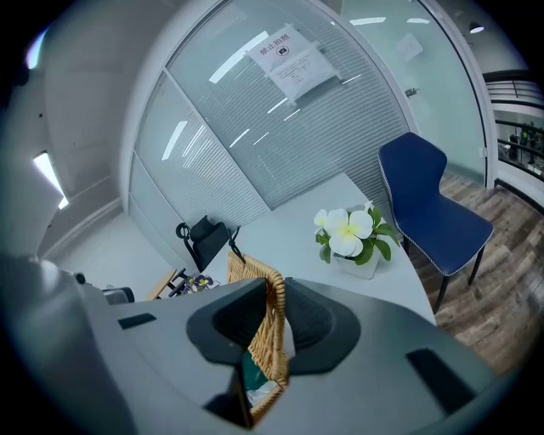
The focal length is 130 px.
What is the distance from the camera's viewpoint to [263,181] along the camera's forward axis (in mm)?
879

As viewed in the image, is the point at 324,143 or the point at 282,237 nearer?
the point at 282,237

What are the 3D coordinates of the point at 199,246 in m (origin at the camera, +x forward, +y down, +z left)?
(1.215, 0.324, 0.790)

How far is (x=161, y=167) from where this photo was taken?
1.057 meters

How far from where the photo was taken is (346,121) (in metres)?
0.563

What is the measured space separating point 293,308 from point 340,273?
0.660 feet

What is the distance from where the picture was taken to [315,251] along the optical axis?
1.134 feet

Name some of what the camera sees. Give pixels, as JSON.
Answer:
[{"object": "wicker lid", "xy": [266, 341]}]

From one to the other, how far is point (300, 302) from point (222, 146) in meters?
0.986

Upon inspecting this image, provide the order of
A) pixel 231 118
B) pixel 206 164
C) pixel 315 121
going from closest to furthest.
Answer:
pixel 315 121
pixel 231 118
pixel 206 164

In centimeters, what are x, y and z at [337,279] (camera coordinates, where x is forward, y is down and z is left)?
(23.8, 13.2, -13.2)

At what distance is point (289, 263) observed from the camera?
0.371 m

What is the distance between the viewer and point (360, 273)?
0.196m

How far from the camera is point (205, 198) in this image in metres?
1.090

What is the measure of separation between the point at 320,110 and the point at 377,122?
339 mm

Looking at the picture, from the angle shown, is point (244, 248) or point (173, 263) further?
point (173, 263)

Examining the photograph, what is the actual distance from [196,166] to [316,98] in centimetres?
99.0

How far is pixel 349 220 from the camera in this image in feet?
0.521
